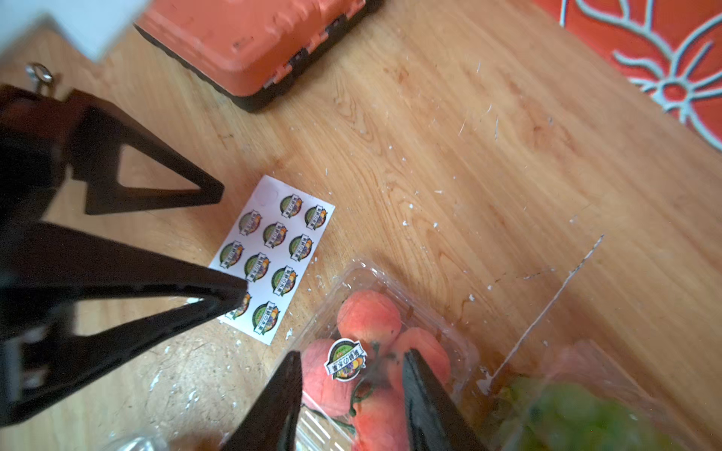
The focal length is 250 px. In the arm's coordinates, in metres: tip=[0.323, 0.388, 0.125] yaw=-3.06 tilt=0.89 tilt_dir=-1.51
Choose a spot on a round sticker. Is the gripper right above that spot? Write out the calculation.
Round sticker: at (346, 359)
Where the gripper would land: (351, 356)
Offset right in the picture: about -0.003 m
Offset up in the picture: about -0.002 m
Picture right, in the arm's axes = (cos(yaw), sin(yaw)) = (cos(-3.06), sin(-3.06)) = (-0.997, -0.082)
Picture up, in the arm's axes = (-sin(yaw), cos(yaw)) = (0.082, -0.997)
Move = offset right * picture right + offset up * picture up = -0.003 * (-0.997, -0.082) + (-0.002) * (0.082, -0.997) = (0.003, 0.002) m
Goal = tip + move = (0.323, 0.388) + (0.003, 0.002) = (0.326, 0.390) m
Length of the move = sqrt(0.003^2 + 0.002^2) = 0.004 m
Lined up (within 0.02 m)? 0.004 < 0.02, so yes
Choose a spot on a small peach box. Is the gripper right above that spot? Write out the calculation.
Small peach box: at (375, 324)
Where the gripper would land: (351, 356)
Offset right in the picture: about 0.015 m
Offset up in the picture: about 0.017 m
Picture right, in the arm's axes = (cos(yaw), sin(yaw)) = (cos(-3.06), sin(-3.06)) = (-0.997, -0.082)
Picture up, in the arm's axes = (-sin(yaw), cos(yaw)) = (0.082, -0.997)
Move = offset right * picture right + offset up * picture up = 0.015 * (-0.997, -0.082) + 0.017 * (0.082, -0.997) = (-0.014, -0.018) m
Goal = tip + move = (0.323, 0.388) + (-0.014, -0.018) = (0.309, 0.370) m
Length of the move = sqrt((-0.014)^2 + (-0.018)^2) = 0.023 m
Lined up (within 0.02 m)? 0.023 >= 0.02, so no
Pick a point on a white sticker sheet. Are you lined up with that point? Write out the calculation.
White sticker sheet: at (273, 254)
Where the gripper would land: (351, 356)
Offset right in the picture: about -0.067 m
Offset up in the picture: about 0.072 m
Picture right, in the arm's axes = (cos(yaw), sin(yaw)) = (cos(-3.06), sin(-3.06)) = (-0.997, -0.082)
Picture up, in the arm's axes = (-sin(yaw), cos(yaw)) = (0.082, -0.997)
Move = offset right * picture right + offset up * picture up = -0.067 * (-0.997, -0.082) + 0.072 * (0.082, -0.997) = (0.073, -0.066) m
Goal = tip + move = (0.323, 0.388) + (0.073, -0.066) = (0.396, 0.322) m
Length of the move = sqrt(0.073^2 + (-0.066)^2) = 0.098 m
Lined up (within 0.02 m)? 0.098 >= 0.02, so no
